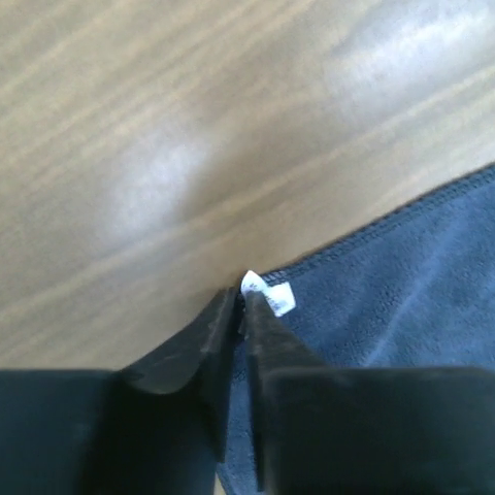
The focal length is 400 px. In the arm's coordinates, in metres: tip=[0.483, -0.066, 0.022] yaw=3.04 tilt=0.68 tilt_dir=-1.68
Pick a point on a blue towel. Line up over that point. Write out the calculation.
Blue towel: pixel (467, 277)
Going straight down, the gripper lands at: (240, 295)
Offset right in the picture ≈ 0.086 m
Offset up in the picture ≈ 0.006 m
Picture right, in the arm's axes = (cos(yaw), sin(yaw)) = (cos(3.04), sin(3.04)) = (-0.995, 0.101)
Picture up, in the arm's axes = (-sin(yaw), cos(yaw)) = (-0.101, -0.995)
Move = offset right * picture right + offset up * picture up = 0.086 * (-0.995, 0.101) + 0.006 * (-0.101, -0.995) = (-0.086, 0.003) m
New position = tip + move = (0.483, -0.066) + (-0.086, 0.003) = (0.397, -0.063) m
Distance to move = sqrt((-0.086)^2 + 0.003^2) = 0.086 m
Lined up to begin with (within 0.02 m)? 0.086 >= 0.02, so no
